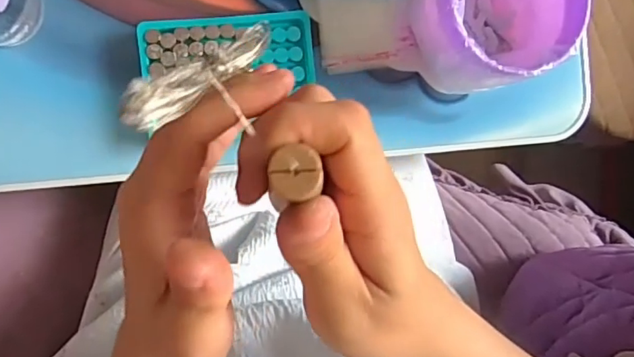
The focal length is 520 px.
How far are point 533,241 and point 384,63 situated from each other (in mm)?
267

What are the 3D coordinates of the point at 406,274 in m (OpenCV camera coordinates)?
(0.030, 0.031, 0.176)

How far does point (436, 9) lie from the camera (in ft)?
1.20

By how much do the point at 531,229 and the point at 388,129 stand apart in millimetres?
219

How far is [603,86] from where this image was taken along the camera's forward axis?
74.4 centimetres

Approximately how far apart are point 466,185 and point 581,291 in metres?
0.20

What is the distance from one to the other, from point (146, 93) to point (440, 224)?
41.1 centimetres

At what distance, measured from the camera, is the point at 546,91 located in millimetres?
466

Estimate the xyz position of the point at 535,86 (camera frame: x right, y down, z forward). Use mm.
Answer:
(194, -83, 464)

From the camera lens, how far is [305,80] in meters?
0.41

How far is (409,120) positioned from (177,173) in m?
0.32

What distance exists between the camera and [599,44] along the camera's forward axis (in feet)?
2.42

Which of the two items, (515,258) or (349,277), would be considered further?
(515,258)

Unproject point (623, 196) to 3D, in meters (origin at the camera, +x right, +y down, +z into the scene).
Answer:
(0.593, 0.031, 1.027)

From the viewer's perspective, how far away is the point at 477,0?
0.43m

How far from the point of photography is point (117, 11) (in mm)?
416

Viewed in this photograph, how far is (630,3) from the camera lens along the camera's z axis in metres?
0.74

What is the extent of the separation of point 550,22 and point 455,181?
0.25 metres

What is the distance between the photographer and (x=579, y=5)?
376 millimetres
